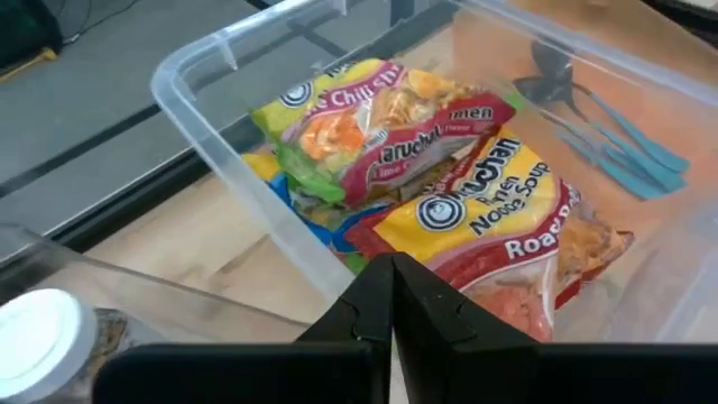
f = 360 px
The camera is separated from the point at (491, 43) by 0.22 m.
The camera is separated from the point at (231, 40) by 0.21 m.
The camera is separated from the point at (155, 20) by 2.19 m.
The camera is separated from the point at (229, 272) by 0.29 m.
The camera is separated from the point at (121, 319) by 0.19 m.
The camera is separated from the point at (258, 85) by 0.24 m.
